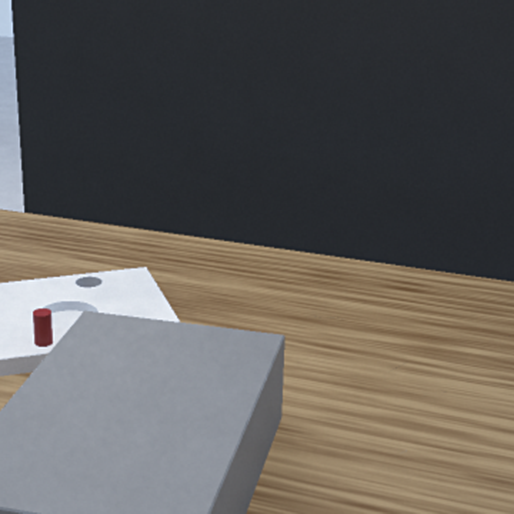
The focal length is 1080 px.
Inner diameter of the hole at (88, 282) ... 0.7 inches
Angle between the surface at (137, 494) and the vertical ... 90 deg
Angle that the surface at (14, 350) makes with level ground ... 2 deg
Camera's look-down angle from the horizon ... 23 deg
